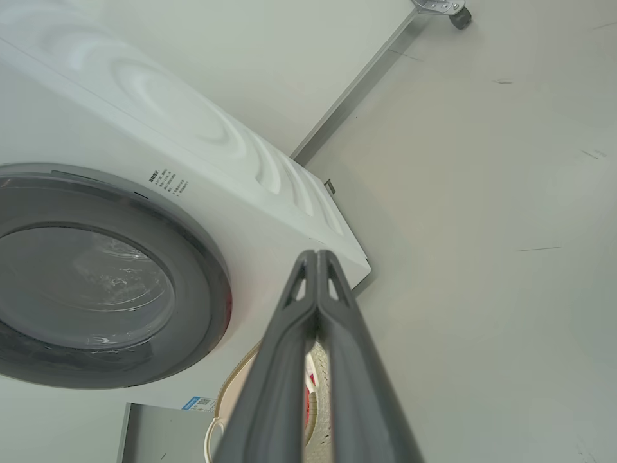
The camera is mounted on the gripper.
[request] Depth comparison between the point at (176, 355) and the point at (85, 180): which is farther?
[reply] The point at (176, 355)
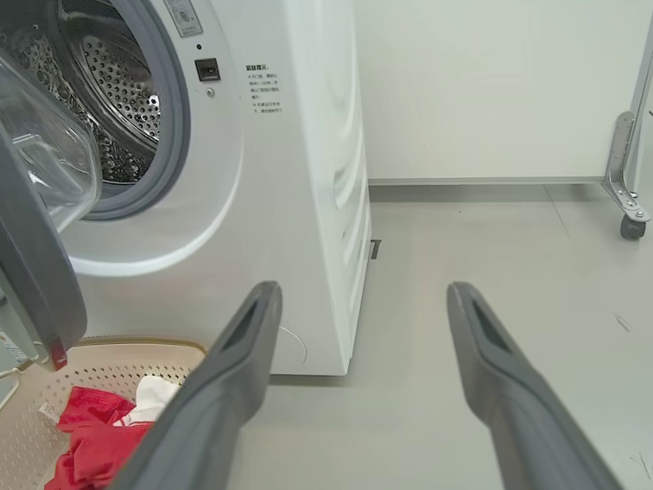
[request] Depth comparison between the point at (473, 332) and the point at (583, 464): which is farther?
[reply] The point at (473, 332)
